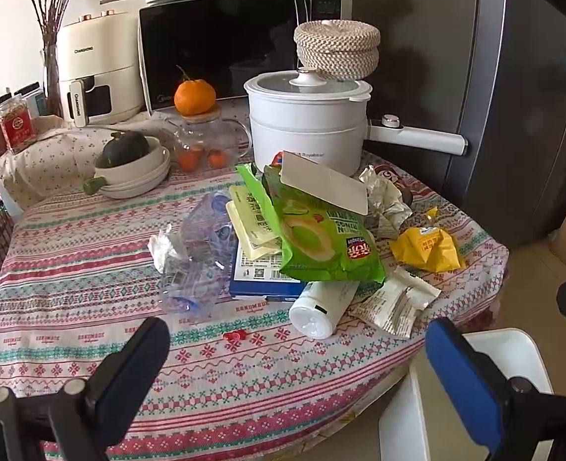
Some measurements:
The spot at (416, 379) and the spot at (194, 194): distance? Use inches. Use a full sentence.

Going straight from the spot at (416, 379) to the spot at (194, 194) covers 18.7 inches.

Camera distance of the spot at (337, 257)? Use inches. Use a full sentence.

From the lens, the spot at (337, 257) is about 12.5 inches away.

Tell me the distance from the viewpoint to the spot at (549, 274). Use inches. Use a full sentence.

The spot at (549, 274) lies at roughly 29.3 inches from the camera.

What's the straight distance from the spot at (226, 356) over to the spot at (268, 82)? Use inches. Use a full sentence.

Going straight from the spot at (226, 356) to the spot at (268, 82) covers 18.6 inches.

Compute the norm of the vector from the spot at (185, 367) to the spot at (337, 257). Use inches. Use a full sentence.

The distance of the spot at (185, 367) from the spot at (337, 257) is about 7.9 inches.

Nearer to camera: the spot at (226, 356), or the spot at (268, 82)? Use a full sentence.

For the spot at (226, 356) versus the spot at (268, 82), closer to the camera is the spot at (226, 356).

